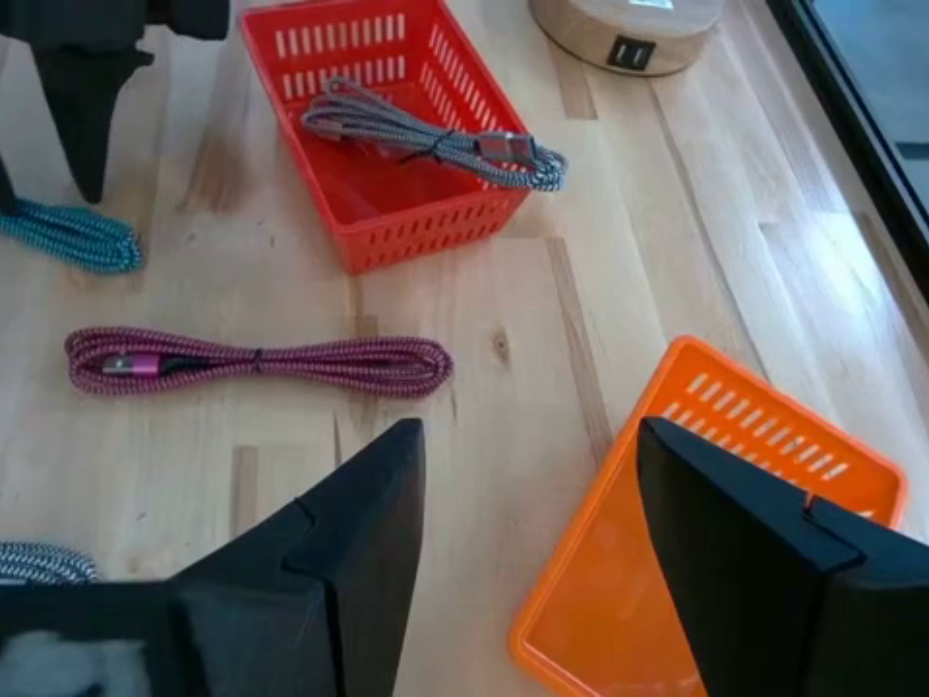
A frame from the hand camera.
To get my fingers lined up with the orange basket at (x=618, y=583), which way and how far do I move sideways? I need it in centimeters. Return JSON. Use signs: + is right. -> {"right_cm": 4.7}
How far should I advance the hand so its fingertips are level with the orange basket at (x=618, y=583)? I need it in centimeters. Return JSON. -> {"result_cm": 12.7}
